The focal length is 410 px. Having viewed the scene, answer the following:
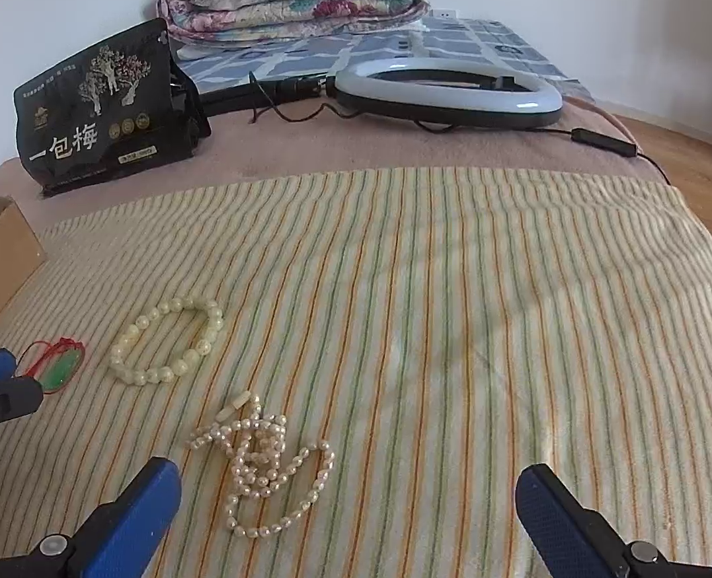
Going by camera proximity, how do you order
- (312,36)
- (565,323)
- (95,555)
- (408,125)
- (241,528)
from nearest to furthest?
1. (95,555)
2. (241,528)
3. (565,323)
4. (408,125)
5. (312,36)

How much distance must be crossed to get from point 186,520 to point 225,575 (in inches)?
1.09

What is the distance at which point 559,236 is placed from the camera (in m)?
0.223

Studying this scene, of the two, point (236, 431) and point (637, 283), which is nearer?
point (236, 431)

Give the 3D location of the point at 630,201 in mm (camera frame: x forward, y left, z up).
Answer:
(249, -203, 72)

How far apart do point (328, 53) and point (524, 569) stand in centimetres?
87.2

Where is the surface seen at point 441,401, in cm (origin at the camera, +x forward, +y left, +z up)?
(15.7, -3.5, -4.5)

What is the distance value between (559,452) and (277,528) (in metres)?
0.111

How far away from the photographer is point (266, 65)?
709 millimetres

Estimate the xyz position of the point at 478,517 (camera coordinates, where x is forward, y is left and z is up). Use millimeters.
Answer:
(122, -44, -79)

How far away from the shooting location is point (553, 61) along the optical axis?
1.249m

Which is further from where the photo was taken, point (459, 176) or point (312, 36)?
point (312, 36)

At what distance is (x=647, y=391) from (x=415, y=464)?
114 mm

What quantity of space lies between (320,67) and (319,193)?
1.655 feet

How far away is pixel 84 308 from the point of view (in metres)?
0.221

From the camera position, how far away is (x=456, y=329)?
181 mm

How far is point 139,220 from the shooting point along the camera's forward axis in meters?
0.287

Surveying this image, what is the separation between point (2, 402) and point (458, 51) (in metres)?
0.872

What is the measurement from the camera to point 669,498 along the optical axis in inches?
4.40

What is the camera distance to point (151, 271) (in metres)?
0.237

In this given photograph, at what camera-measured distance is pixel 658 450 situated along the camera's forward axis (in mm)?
127

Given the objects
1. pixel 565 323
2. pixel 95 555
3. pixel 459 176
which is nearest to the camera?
pixel 95 555

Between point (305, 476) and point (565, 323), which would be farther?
point (565, 323)
